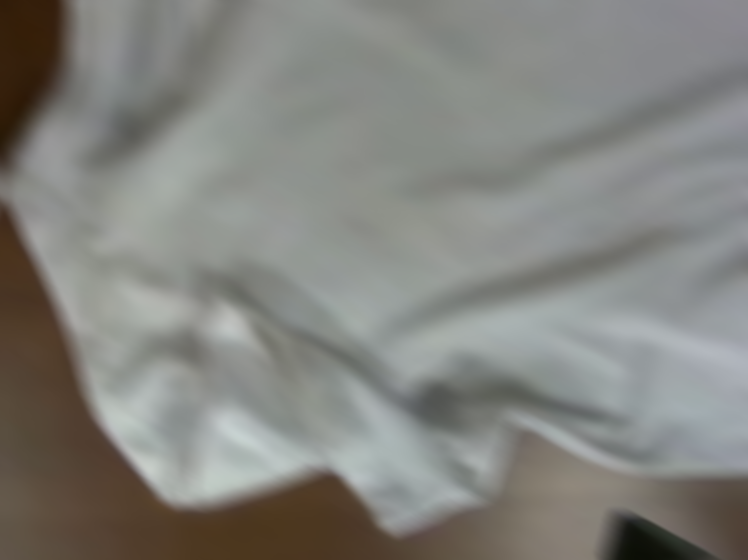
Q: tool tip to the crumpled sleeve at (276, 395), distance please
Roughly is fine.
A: 26 cm
